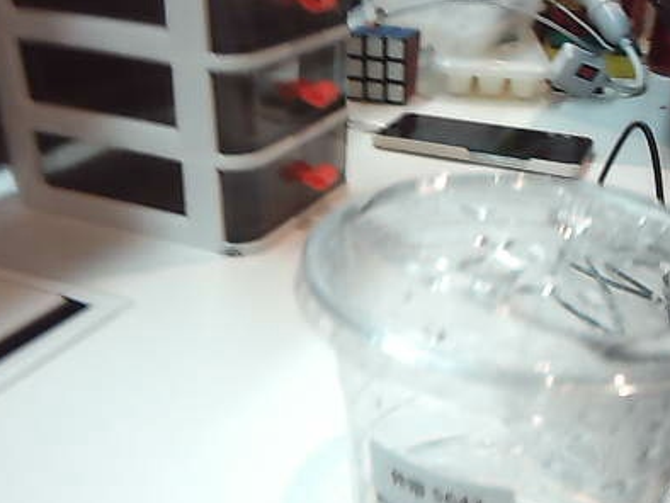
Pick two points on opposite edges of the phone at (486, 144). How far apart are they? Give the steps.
Actual size ≈ 16.8 cm
Endpoints: (379, 129), (591, 159)
Apparent size = √((591 - 379)² + (159 - 129)²) = 214 px
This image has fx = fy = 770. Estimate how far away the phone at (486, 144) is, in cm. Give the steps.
Depth = focal length · actual size / apparent size = 770 · 16.8 / 214 = 60.4 cm
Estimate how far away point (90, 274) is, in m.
0.40
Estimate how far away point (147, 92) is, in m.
0.40
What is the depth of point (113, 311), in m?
0.36
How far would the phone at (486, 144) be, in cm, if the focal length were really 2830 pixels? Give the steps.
Depth = focal length · actual size / apparent size = 2830 · 16.8 / 214 = 222.2 cm
